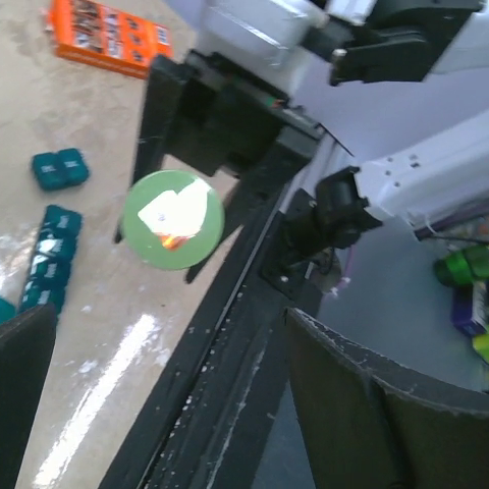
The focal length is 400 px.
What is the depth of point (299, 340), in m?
0.12
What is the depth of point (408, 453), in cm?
6.4
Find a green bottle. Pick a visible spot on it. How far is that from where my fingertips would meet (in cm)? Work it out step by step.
Where the fingertips would meet: pixel (166, 313), depth: about 14.8 cm
Green bottle: pixel (480, 262), depth: about 72.4 cm
Ahead = object depth - fingertip depth = 72.4 - 14.8 = 57.6 cm
Right of the fingertips: about 54.6 cm
Down from the fingertips: about 0.2 cm
Distance = sqrt(ahead^2 + right^2 + down^2) = sqrt(57.6^2 + 54.6^2 + 0.2^2) = 79.4 cm
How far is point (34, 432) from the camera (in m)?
0.35
